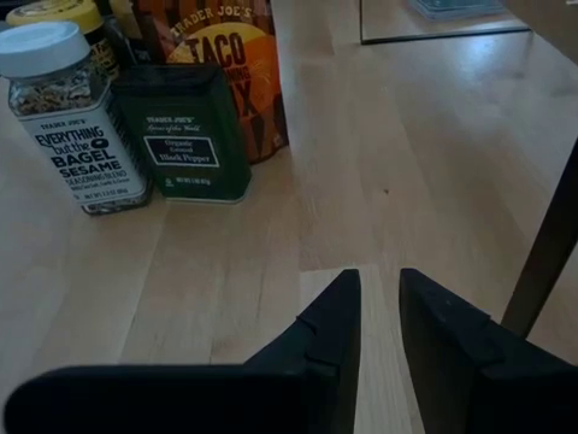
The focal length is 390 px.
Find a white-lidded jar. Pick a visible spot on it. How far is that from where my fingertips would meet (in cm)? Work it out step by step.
Where the fingertips would meet: pixel (380, 285), depth ≈ 10.9 cm
White-lidded jar: pixel (35, 53), depth ≈ 18.7 cm
Forward = object depth − fingertip depth = 18.7 − 10.9 = 7.8 cm
Right of the fingertips ≈ -16.0 cm
Down from the fingertips ≈ -9.9 cm
Straight-line distance = √(forward² + right² + down²) = √(7.8² + (-16.0)² + (-9.9)²) = 20.4 cm
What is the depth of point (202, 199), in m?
0.262
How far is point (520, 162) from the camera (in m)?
0.277
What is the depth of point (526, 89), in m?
0.353
